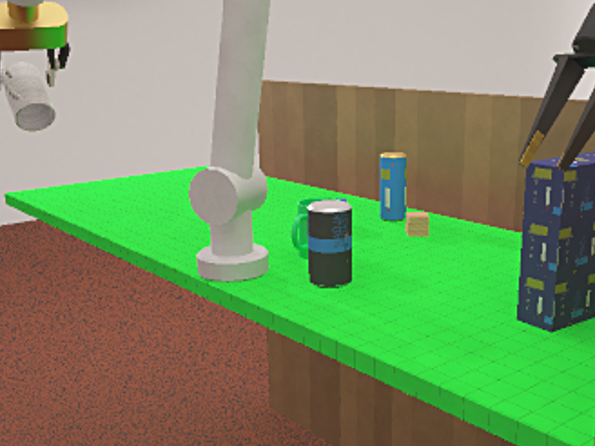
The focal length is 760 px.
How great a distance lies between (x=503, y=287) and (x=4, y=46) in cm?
84.5

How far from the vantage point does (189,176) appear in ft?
6.842

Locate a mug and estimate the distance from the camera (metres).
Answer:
[26, 93], 1.312 metres

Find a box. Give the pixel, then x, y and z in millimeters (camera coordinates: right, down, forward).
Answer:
(568, 240), at (333, 21, 918)

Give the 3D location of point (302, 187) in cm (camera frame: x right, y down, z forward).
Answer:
(1.3, -8.6, 190.1)

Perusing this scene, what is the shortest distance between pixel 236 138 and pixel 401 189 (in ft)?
1.589

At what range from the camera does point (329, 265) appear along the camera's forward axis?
1.119m

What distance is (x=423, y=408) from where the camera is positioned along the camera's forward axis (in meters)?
1.961

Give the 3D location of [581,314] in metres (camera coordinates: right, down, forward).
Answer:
(0.369, 0.119, 0.964)

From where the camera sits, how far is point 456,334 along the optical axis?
3.090 feet

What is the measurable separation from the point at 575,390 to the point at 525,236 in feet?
0.769

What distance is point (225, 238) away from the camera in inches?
46.44

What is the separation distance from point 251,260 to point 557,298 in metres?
0.467

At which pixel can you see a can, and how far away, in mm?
(392, 185), 1509 mm

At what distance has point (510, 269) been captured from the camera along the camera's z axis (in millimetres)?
1200

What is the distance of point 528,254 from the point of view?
0.950 meters

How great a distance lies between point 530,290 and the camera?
95.6 centimetres
